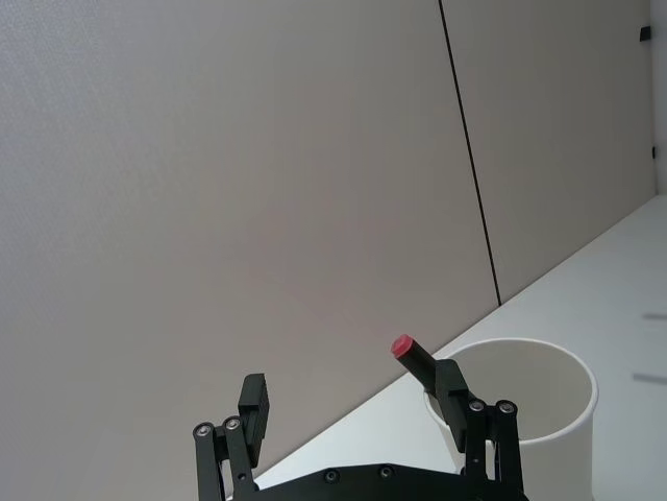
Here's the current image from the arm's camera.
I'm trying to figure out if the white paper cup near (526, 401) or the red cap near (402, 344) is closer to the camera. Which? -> The red cap is closest.
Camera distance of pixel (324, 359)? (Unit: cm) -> I'd estimate 38.5 centimetres.
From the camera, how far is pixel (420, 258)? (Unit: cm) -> 43.2 centimetres from the camera.
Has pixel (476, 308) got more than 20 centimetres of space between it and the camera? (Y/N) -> Y
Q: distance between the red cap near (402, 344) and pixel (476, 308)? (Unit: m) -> About 0.287 metres.
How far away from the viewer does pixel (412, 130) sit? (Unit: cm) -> Around 40.9 centimetres.
